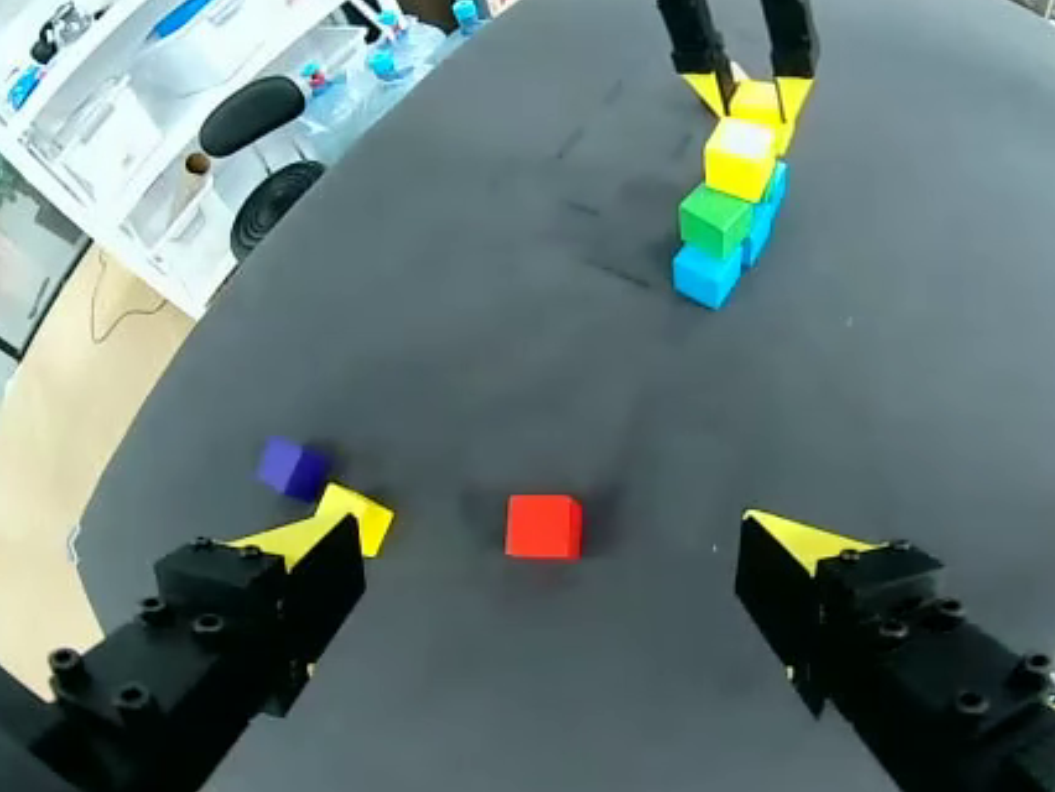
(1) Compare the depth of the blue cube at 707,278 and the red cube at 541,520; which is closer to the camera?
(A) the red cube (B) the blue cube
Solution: (A)
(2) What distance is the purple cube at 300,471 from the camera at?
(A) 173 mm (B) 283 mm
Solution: (B)
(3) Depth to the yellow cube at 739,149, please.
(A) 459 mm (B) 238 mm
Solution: (B)
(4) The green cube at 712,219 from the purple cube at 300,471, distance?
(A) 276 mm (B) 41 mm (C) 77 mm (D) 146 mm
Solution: (A)
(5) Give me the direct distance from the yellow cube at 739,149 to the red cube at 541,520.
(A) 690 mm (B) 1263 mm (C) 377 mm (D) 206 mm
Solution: (D)
